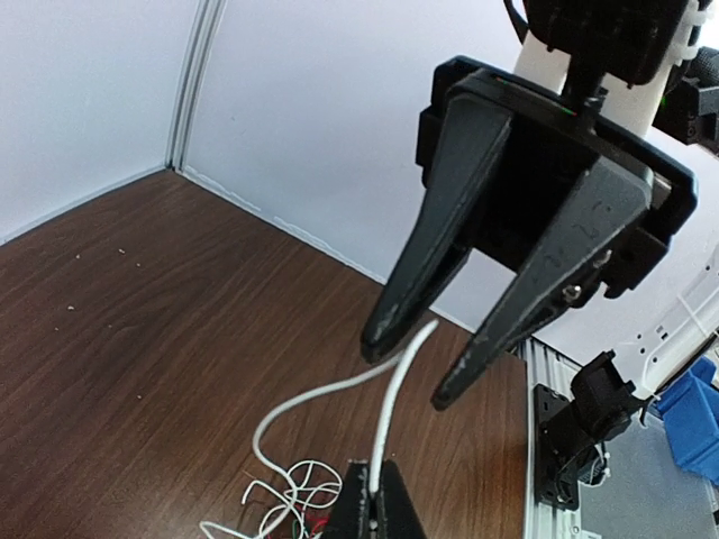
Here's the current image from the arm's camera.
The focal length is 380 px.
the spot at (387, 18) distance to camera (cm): 44.2
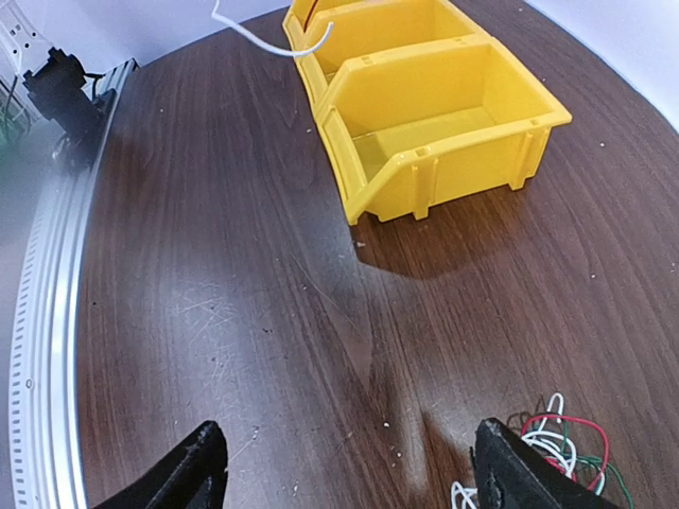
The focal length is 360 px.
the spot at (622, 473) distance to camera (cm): 16.4
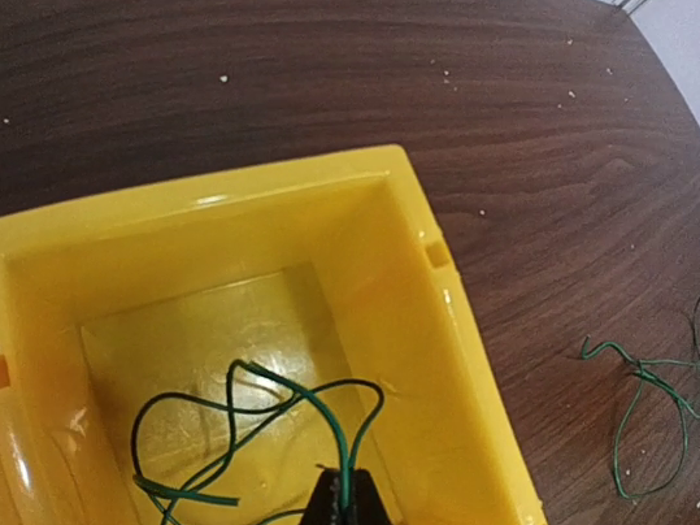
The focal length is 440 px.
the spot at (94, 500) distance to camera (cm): 9.0
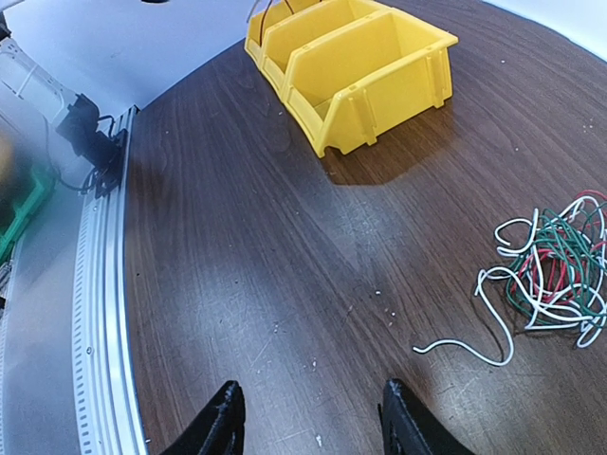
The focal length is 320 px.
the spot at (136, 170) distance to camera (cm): 50.7
